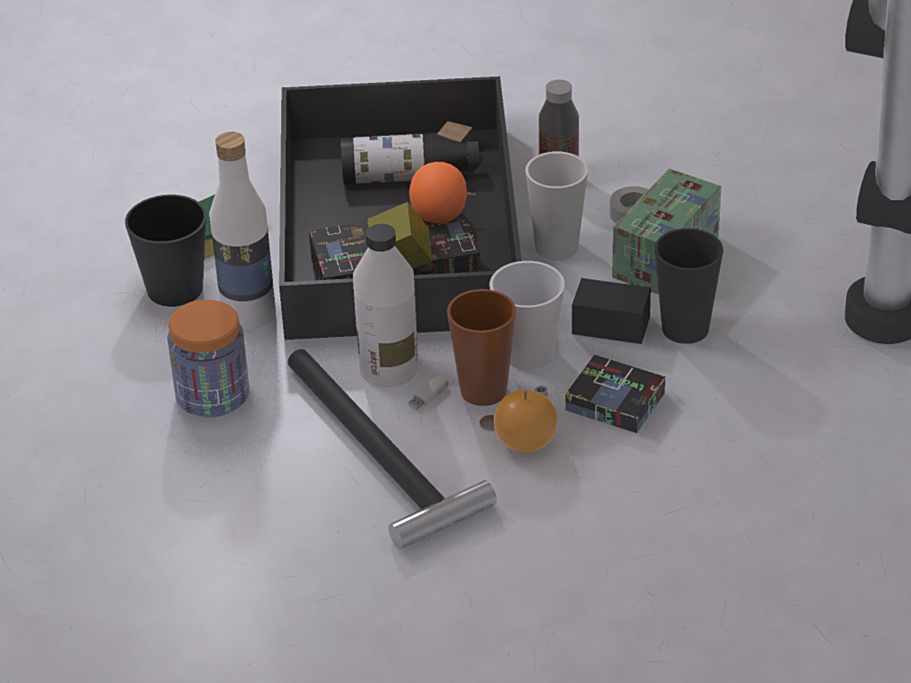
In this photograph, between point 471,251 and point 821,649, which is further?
point 471,251

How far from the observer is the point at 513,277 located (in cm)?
249.4

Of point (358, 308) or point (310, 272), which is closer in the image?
point (358, 308)

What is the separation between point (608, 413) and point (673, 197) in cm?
31.1

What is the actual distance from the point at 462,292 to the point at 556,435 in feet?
0.670

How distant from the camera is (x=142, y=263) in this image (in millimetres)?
2562

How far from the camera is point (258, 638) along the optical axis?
2.211 metres

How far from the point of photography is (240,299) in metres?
2.536

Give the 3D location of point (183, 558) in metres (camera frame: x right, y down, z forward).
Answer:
(-0.265, 0.211, 2.296)

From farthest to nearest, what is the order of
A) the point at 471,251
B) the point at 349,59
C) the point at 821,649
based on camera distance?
the point at 349,59 → the point at 471,251 → the point at 821,649

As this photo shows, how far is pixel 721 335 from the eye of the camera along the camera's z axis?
2533mm

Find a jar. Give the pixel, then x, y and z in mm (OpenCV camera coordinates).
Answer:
(207, 358), at (-252, 18, 2397)

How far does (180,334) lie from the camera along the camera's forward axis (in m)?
2.397

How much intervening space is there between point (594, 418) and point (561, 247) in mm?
271

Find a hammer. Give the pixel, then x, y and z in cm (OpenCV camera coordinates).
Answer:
[393, 462], at (-6.2, 12.1, 235.8)

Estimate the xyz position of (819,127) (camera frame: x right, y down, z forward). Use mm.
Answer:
(438, -257, 2828)

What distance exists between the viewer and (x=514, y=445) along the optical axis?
2373mm

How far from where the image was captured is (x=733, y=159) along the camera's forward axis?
2782 mm

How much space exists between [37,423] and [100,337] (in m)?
0.148
